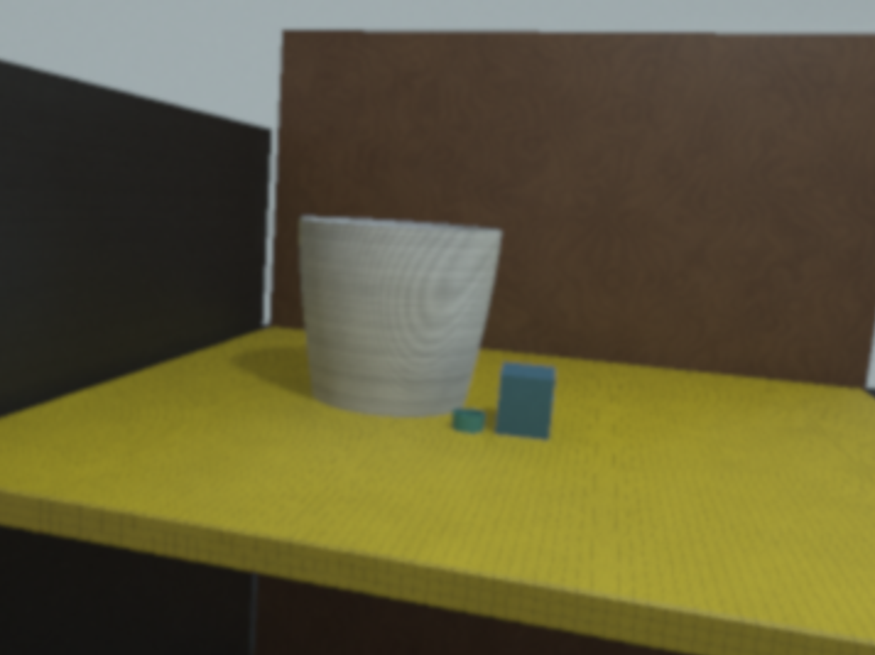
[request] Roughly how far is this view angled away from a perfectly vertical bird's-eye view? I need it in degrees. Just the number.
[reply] 82
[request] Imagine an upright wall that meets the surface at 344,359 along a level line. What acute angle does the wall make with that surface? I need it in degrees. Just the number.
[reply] 9
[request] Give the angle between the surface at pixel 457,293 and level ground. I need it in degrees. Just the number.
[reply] 83
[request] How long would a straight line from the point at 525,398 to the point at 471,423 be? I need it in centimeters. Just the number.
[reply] 6.1
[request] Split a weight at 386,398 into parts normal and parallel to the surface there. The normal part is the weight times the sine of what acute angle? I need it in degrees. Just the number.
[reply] 10
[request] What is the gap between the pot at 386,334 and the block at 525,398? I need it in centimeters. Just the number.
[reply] 3.8
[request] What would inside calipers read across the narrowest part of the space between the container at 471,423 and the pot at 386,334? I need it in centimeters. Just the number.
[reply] 3.8
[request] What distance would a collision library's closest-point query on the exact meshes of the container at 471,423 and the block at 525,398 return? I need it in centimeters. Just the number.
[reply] 1.2
